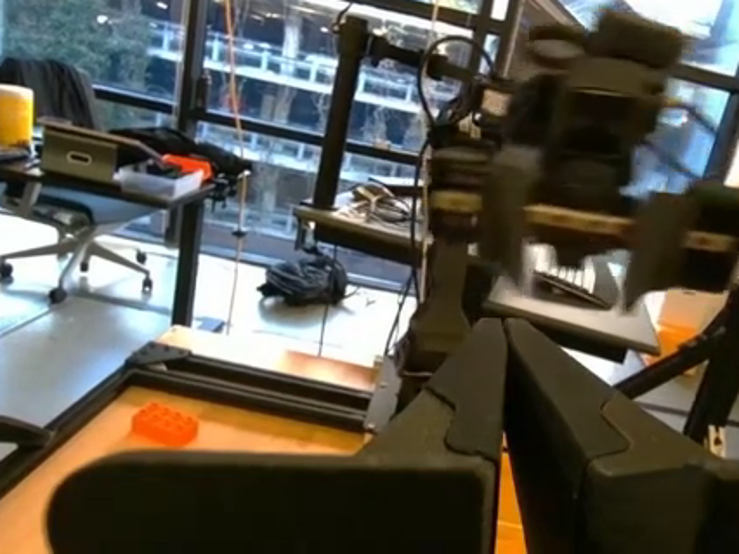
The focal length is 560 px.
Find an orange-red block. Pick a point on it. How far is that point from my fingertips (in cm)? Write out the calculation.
Where the fingertips would meet: at (503, 344), depth ≈ 11.0 cm
Orange-red block: at (162, 424), depth ≈ 64.2 cm
Ahead = object depth - fingertip depth = 64.2 - 11.0 = 53.2 cm
Right of the fingertips ≈ -34.3 cm
Down from the fingertips ≈ 18.6 cm
Total distance = √(ahead² + right² + down²) = √(53.2² + (-34.3)² + 18.6²) = 66.0 cm
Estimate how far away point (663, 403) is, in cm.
293.0
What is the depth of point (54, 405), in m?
1.942
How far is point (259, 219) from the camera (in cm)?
355.4
